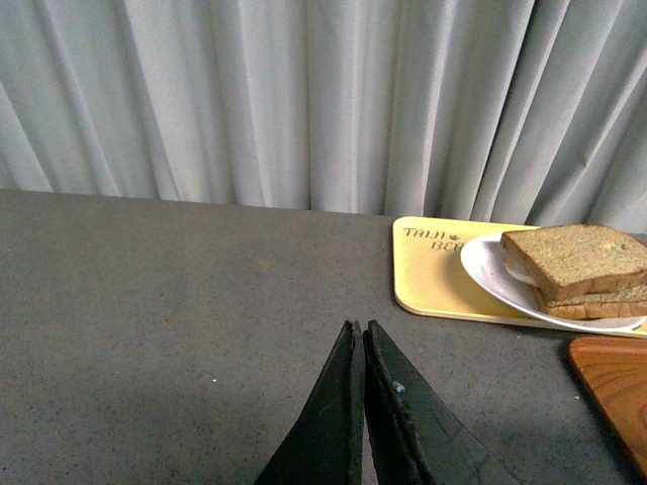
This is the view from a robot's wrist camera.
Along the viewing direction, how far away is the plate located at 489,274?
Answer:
About 500mm.
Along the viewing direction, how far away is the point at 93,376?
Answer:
About 389mm.
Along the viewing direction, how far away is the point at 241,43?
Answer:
About 543mm.
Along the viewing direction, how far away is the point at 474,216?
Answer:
About 676mm.
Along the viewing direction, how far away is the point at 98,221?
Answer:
About 672mm.
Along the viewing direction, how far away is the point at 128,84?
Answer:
About 616mm.
